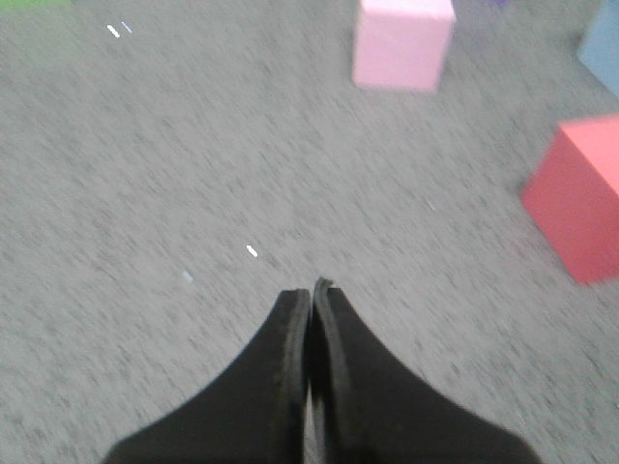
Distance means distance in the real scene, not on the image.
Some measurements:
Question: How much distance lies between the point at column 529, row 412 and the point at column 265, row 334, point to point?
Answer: about 17.8cm

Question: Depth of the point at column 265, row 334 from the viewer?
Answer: about 9.4cm

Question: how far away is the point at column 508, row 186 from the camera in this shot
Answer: about 30.8cm

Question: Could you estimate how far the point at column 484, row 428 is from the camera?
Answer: about 6.3cm

